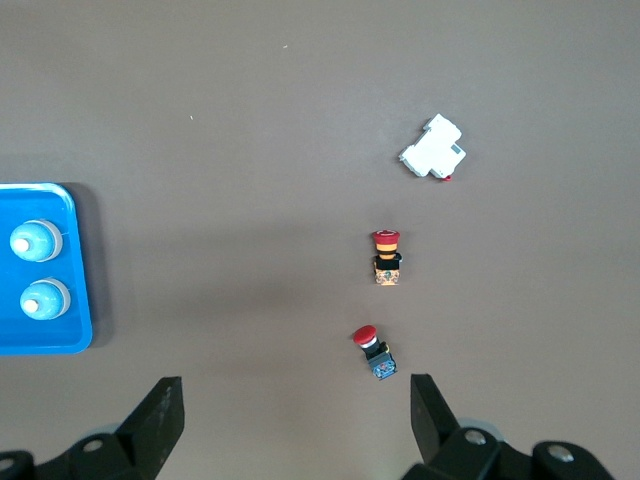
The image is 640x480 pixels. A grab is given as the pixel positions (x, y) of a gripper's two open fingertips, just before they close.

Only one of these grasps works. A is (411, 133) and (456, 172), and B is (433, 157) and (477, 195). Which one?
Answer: A

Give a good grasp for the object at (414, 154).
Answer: [[412, 133], [455, 173]]

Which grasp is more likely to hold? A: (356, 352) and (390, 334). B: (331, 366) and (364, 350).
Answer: A

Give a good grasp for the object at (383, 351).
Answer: [[359, 357], [391, 338]]

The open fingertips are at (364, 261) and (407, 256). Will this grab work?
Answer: Yes

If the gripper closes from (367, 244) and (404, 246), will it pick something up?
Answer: Yes

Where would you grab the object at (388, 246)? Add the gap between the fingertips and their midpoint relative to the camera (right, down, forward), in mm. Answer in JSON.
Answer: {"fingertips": [[367, 257], [405, 255]], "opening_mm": 57, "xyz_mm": [95, 22, 579]}

